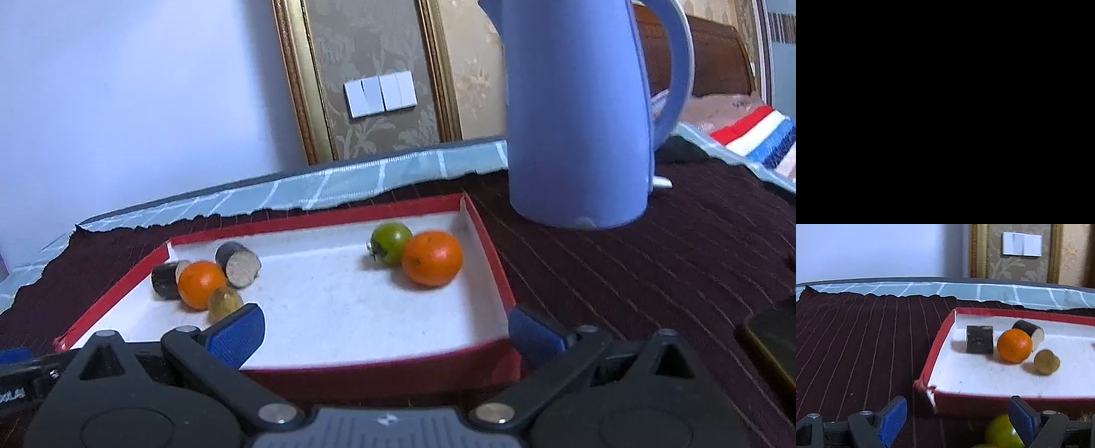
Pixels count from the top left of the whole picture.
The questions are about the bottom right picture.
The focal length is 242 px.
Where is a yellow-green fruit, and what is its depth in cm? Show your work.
Location: (1046, 361)
Edge pixels: (1036, 373), (1054, 354)
Apparent span = √((1054 - 1036)² + (373 - 354)²) = 26 px
Physical span ≈ 3.0 cm
Depth = focal length · physical span / apparent span = 242 · 3.0 / 26 = 27.9 cm
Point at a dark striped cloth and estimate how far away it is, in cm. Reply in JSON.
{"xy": [831, 354], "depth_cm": 30.3}
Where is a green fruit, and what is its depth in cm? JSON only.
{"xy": [1004, 434], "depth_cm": 16.5}
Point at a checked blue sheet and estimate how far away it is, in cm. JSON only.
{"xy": [928, 288], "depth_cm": 58.0}
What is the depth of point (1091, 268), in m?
1.04
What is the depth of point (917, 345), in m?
0.33
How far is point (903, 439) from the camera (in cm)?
18.8
